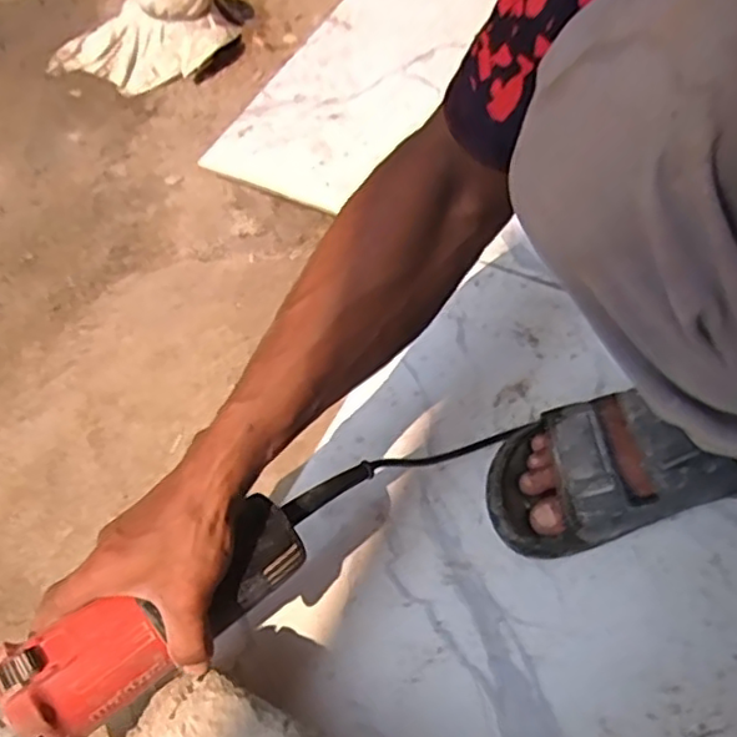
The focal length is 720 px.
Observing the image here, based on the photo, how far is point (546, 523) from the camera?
548mm

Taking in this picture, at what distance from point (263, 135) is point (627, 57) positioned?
669mm

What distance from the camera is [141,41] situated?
4.487 feet

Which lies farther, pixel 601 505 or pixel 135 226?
pixel 135 226

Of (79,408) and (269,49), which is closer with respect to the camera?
(79,408)

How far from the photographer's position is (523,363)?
67.0 cm

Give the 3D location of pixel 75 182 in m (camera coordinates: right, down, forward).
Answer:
(-0.479, -0.300, 1.178)

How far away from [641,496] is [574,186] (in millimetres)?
337

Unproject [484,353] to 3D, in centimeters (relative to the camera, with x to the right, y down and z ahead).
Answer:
(10.7, -1.2, 67.9)

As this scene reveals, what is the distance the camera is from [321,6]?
1.503 m

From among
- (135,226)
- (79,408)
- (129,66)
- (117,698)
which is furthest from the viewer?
(129,66)

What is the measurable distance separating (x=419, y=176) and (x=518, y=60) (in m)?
0.083

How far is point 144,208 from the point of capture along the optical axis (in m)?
1.174

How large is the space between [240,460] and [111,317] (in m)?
0.658

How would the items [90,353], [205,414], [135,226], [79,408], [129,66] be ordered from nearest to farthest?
[205,414], [79,408], [90,353], [135,226], [129,66]

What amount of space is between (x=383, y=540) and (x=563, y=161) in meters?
0.364

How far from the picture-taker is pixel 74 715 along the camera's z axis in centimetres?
36.3

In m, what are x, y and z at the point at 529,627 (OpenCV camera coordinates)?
(0.119, 0.194, 0.526)

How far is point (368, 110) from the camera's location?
2.895 feet

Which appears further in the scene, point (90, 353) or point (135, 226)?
point (135, 226)

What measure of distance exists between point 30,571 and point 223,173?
1.576 feet

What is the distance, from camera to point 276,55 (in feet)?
4.654

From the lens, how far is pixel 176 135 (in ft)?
4.205
